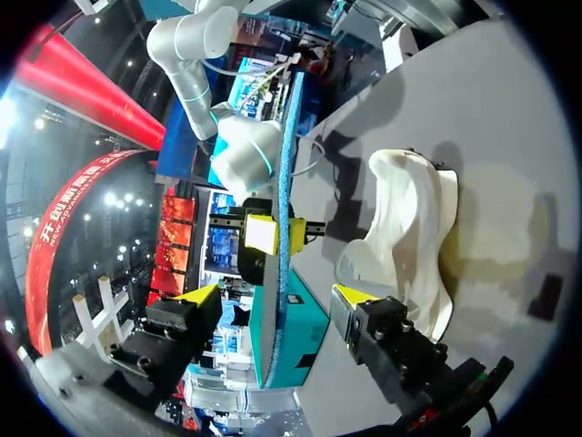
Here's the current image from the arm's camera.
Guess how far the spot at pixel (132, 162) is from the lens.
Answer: 412.1cm.
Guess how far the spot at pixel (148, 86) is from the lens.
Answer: 356.5cm.
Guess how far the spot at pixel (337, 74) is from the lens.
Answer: 227.5cm.
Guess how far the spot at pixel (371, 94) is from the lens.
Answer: 37.9cm.
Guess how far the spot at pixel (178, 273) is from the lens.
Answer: 575.2cm.
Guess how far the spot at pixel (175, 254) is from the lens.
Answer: 572.5cm.
